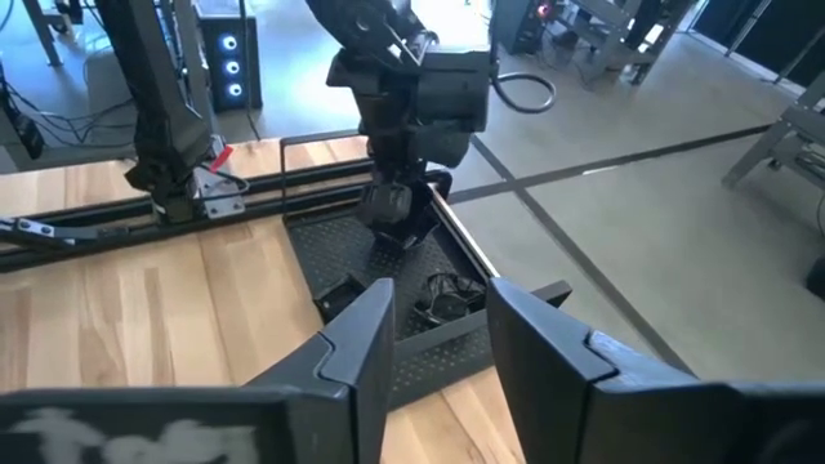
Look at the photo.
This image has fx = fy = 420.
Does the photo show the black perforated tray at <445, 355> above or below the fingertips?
Below

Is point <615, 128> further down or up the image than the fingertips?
Up

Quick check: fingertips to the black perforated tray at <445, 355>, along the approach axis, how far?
Roughly 34.8 centimeters

